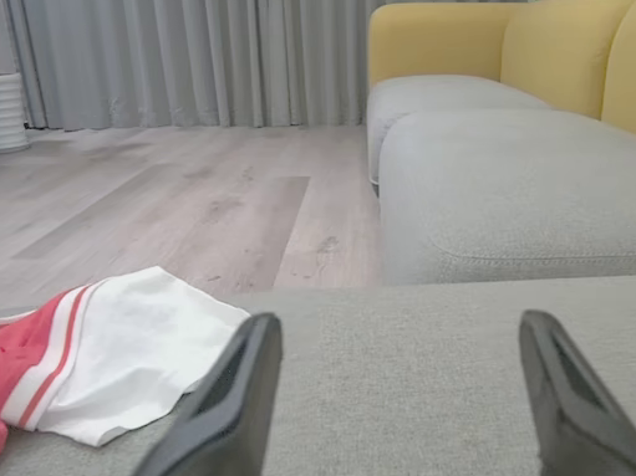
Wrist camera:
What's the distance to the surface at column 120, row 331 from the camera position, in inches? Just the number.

14.6

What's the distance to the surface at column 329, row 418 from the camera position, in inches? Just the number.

12.0

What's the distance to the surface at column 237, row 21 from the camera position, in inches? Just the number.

144.6

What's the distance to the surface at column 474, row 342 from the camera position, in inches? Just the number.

14.5

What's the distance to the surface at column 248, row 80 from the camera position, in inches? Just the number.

148.3

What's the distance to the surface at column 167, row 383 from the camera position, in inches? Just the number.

13.0

